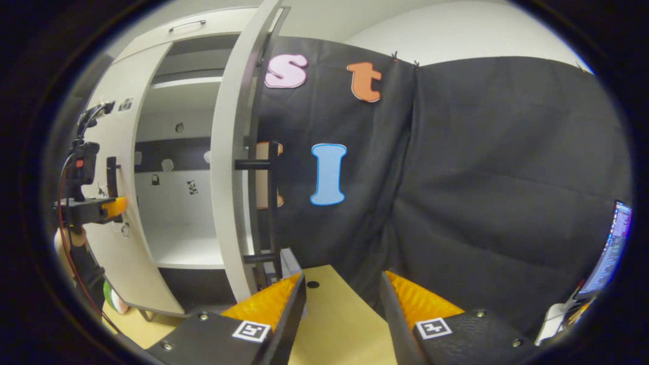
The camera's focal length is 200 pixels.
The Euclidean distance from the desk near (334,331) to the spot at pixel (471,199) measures 74 cm.
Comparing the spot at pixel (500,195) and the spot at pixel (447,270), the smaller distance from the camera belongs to the spot at pixel (500,195).
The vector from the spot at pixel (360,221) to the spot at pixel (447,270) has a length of 48 cm.
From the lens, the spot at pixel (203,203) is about 51 cm away.
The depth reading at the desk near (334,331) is 49 cm.
